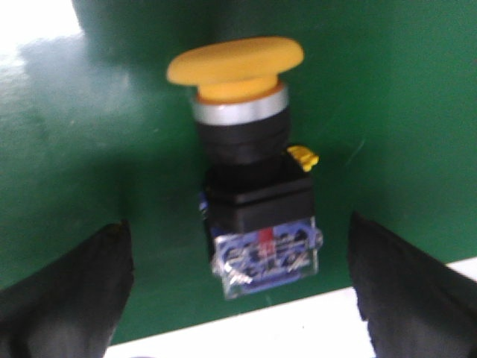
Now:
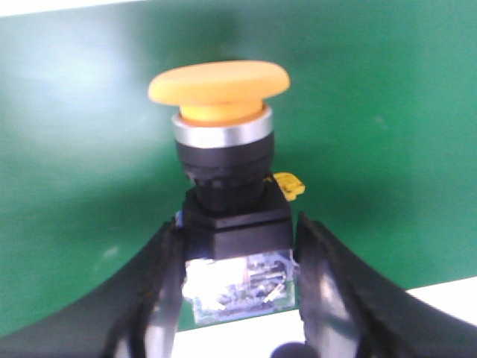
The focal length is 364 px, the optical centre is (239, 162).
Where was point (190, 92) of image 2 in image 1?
moved
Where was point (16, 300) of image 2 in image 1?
out of view
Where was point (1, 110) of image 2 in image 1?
out of view
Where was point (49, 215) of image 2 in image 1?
out of view
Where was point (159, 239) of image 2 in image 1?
on the gripper
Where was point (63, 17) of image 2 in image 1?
out of view
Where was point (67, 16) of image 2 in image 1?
out of view
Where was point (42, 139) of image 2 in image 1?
out of view
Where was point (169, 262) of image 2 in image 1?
on the gripper
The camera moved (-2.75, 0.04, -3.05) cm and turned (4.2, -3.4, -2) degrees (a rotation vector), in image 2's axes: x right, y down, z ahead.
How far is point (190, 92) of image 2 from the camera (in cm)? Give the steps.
In image 1: it moved, so can't triangulate
Depth by eye ≈ 10.1 cm
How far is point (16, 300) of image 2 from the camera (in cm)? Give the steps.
In image 1: out of view, so can't triangulate
Depth by eye ≈ 17.2 cm
